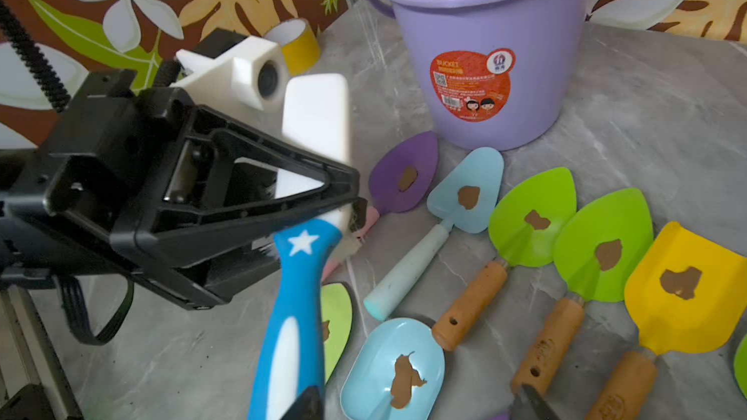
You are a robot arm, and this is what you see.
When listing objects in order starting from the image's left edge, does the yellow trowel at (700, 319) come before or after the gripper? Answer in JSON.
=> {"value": "after"}
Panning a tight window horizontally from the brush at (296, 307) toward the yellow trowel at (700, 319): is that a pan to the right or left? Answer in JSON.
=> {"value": "right"}
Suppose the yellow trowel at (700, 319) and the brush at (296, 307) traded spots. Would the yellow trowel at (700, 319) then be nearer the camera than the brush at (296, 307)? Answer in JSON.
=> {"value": "yes"}
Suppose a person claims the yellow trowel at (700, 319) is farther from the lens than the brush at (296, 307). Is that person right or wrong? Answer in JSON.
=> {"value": "right"}
